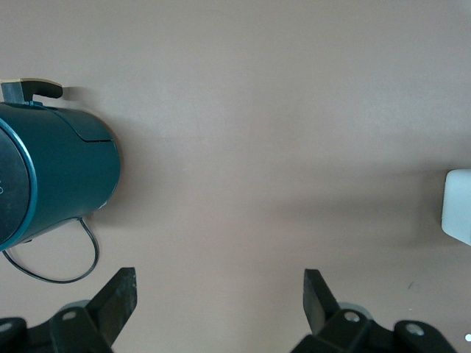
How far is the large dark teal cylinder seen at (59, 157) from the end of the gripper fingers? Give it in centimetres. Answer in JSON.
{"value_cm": 37.5}

